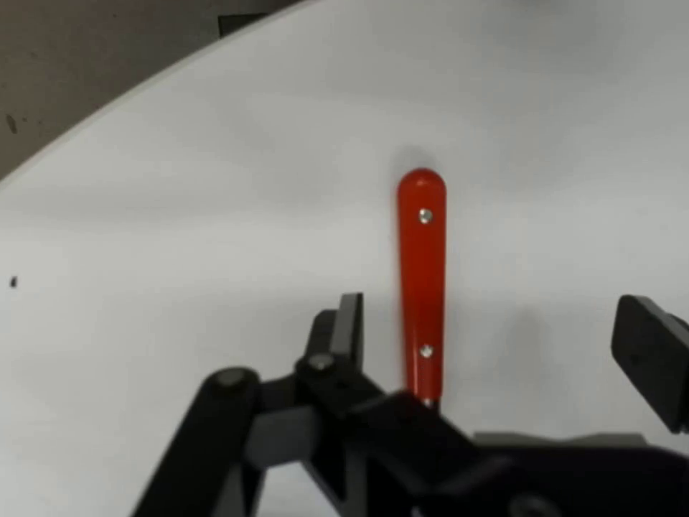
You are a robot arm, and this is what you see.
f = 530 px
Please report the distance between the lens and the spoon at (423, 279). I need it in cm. ~18.8 centimetres.
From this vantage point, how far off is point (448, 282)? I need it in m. ~0.195 metres.
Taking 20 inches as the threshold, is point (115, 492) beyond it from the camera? No.
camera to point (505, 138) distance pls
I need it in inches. ~7.3 inches.
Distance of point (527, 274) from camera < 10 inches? Yes.
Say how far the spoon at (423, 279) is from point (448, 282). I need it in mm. ~13 millimetres.
